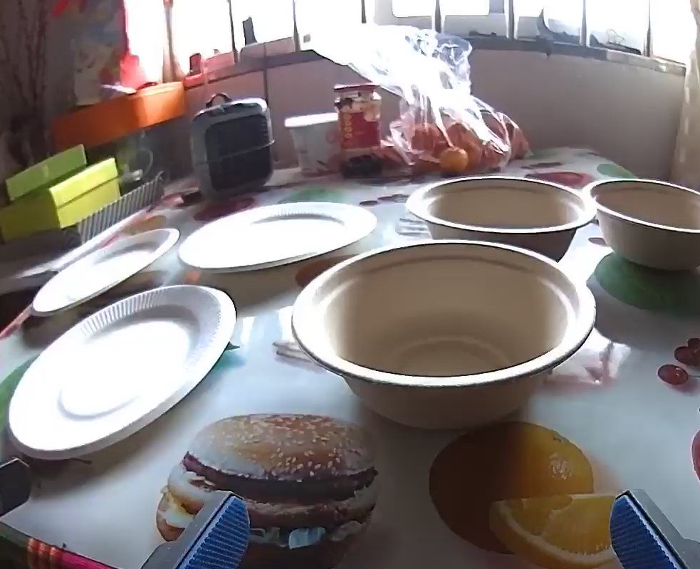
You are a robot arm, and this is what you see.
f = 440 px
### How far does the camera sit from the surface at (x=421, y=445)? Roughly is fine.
17 cm

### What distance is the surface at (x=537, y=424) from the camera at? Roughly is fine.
17 cm

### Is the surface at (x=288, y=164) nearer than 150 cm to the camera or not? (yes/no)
yes

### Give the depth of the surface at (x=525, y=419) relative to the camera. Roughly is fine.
17 cm

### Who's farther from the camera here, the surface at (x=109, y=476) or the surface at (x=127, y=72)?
the surface at (x=127, y=72)

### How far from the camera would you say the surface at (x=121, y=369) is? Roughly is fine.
26 cm

